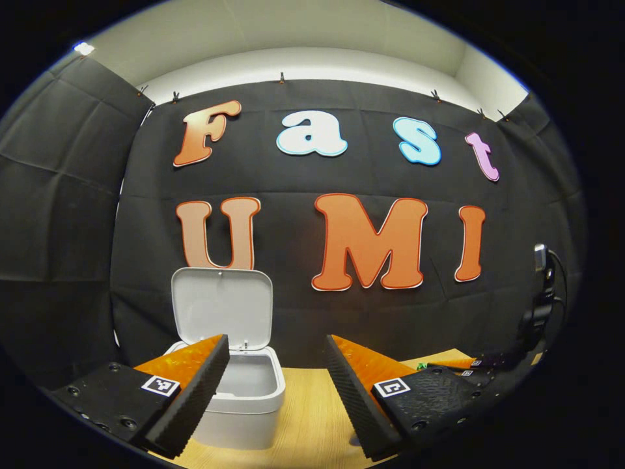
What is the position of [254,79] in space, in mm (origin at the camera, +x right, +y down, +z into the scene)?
(-247, -930, 777)

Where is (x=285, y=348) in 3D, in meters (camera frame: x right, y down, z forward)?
(-0.079, 0.468, 0.650)

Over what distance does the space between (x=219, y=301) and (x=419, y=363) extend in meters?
0.84

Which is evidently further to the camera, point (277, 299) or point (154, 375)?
point (277, 299)

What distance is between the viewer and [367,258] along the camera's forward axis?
0.65 meters

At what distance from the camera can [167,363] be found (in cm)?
7.4

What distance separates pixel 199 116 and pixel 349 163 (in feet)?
2.42

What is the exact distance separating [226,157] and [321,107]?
45.6 cm

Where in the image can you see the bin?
[243,397]

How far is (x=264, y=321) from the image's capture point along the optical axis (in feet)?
1.35

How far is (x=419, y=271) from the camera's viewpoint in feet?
2.12

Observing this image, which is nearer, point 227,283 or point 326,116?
point 227,283

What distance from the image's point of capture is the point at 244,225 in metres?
0.64

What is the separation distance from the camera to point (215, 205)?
26.55 inches

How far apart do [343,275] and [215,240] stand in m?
0.46

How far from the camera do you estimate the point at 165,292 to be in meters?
0.64

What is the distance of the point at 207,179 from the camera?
68.7cm
